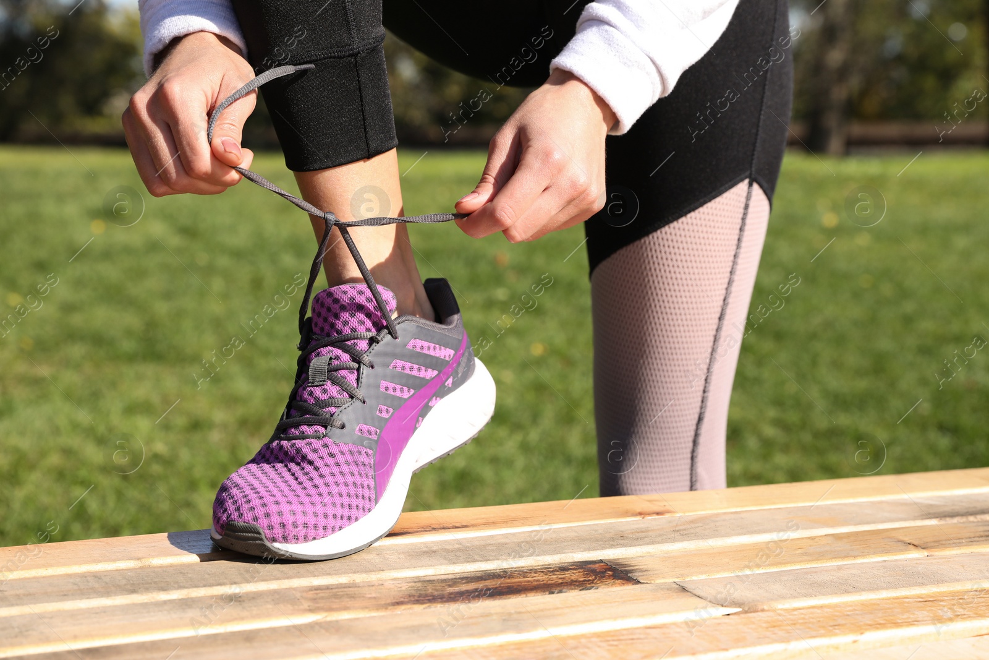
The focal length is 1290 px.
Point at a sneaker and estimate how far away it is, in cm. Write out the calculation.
Pixel: (356, 425)
Edge pixels: (255, 554), (455, 299)
Size in pixels = √((455 − 255)² + (554 − 299)²) = 324 px
Real size ≈ 22.3 cm
Depth = focal length × real size / size in pixels = 1290 × 22.3 / 324 = 88.8 cm
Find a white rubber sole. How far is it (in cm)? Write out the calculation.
Pixel: (415, 458)
Edge pixels: (288, 557), (494, 383)
Size in pixels = √((494 − 288)² + (557 − 383)²) = 270 px
Real size ≈ 19.6 cm
Depth = focal length × real size / size in pixels = 1290 × 19.6 / 270 = 93.6 cm
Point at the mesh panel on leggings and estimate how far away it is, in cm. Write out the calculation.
Pixel: (672, 344)
Edge pixels: (636, 493), (734, 187)
Size in pixels = √((734 − 636)² + (493 − 187)²) = 321 px
Real size ≈ 25.8 cm
Depth = focal length × real size / size in pixels = 1290 × 25.8 / 321 = 103.7 cm
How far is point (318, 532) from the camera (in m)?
0.828
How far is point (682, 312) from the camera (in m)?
1.015
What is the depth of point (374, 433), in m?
0.883
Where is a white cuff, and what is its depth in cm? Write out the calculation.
Pixel: (611, 71)
Edge pixels: (577, 34), (647, 109)
Size in pixels = √((647 − 577)² + (109 − 34)²) = 103 px
Real size ≈ 6.9 cm
Depth = focal length × real size / size in pixels = 1290 × 6.9 / 103 = 86.4 cm
